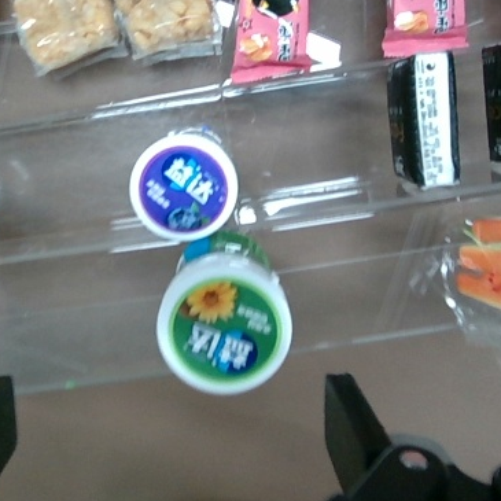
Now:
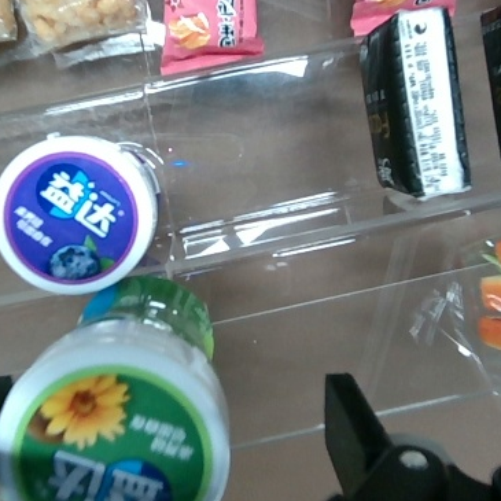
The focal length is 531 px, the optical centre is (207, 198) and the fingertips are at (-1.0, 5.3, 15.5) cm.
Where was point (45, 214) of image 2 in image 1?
[166, 187]
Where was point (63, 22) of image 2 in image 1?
[158, 36]
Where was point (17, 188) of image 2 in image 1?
[148, 168]
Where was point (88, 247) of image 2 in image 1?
[193, 210]
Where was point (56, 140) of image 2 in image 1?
[175, 137]
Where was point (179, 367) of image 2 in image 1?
[266, 281]
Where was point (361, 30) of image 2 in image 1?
[389, 51]
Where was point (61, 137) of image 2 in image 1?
[178, 135]
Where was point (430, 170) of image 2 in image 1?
[430, 168]
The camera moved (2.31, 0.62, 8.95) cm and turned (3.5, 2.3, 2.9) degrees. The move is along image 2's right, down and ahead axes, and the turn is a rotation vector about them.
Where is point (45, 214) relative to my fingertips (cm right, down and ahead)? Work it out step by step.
In image 1: (166, 187)
Lens distortion: small
Corrected for the turn = (166, 187) rotated by (-3.5, -2.3, -2.9) degrees = (145, 222)
Parallax in x = 145 - 45 = 100 px
Pixels from centre = 145 - 207 = -62 px
Depth = (focal length * move right - pixels from centre * move ahead) / parallax = (531 * 2.31 - (-62) * 8.95) / 100 = (1226.61 - (-554.9)) / 100 = 1781.51 / 100 = 17.8 cm
Right of the camera = (x - centre x) * depth / focal length = (45 - 207) * 17.8 / 531 = -5.4 cm
Down from the camera = (y - centre y) * depth / focal length = (214 - 198) * 17.8 / 531 = 0.5 cm
Offset = (right, down, depth) - fingertips = (-5.4, 0.5, 17.8) - (-1.0, 5.3, 15.5) = (-4.4, -4.8, 2.3) cm
Between the fingers? no
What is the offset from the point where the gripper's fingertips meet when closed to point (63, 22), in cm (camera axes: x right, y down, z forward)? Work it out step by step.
In image 1: (158, 36)
Lens distortion: small
Corrected for the turn = (158, 36) rotated by (-3.5, -2.3, -2.9) degrees = (130, 73)
Parallax in x = 130 - 63 = 67 px
Pixels from centre = 130 - 207 = -77 px
Depth = (focal length * move right - pixels from centre * move ahead) / parallax = (531 * 2.31 - (-77) * 8.95) / 67 = (1226.61 - (-689.15)) / 67 = 1915.76 / 67 = 28.6 cm
Right of the camera = (x - centre x) * depth / focal length = (63 - 207) * 28.6 / 531 = -7.8 cm
Down from the camera = (y - centre y) * depth / focal length = (22 - 198) * 28.6 / 531 = -9.5 cm
Offset = (right, down, depth) - fingertips = (-7.8, -9.5, 28.6) - (-1.0, 5.3, 15.5) = (-6.8, -14.8, 13.1) cm
Between the fingers? no
